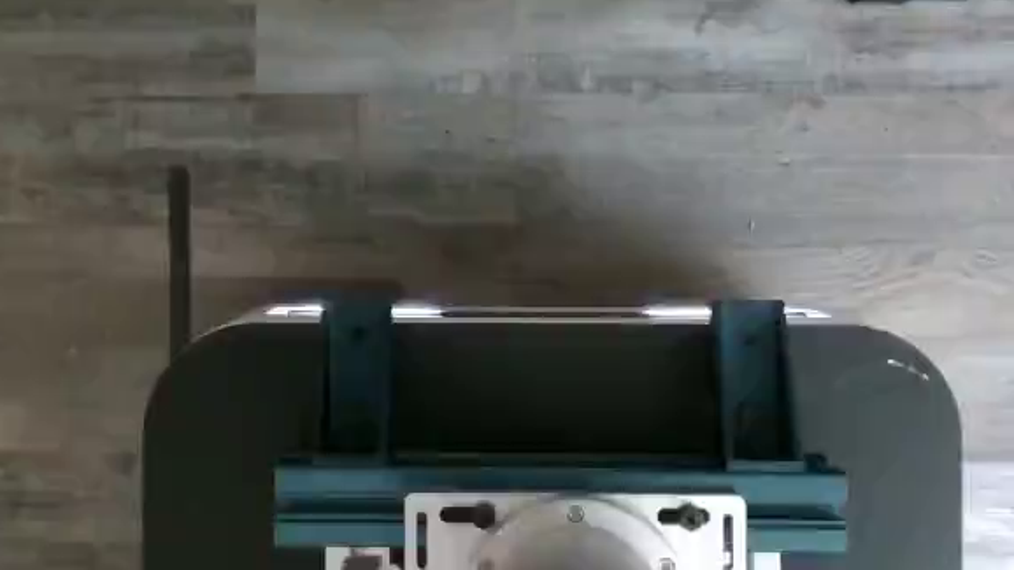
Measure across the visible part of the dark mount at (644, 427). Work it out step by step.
Real size ~ 49.5 cm
Endpoints: (144, 427), (960, 427)
Size in the image = 960 - 144 = 816 px
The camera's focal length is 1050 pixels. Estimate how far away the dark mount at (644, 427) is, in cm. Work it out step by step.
Distance from the camera = focal length * real size / size in the image = 1050 * 49.5 / 816 = 63.7 cm
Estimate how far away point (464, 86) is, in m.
0.993
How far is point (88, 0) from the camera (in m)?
1.003
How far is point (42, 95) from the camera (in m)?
1.004
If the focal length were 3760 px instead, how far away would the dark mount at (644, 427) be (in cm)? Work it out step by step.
Distance from the camera = focal length * real size / size in the image = 3760 * 49.5 / 816 = 228.1 cm
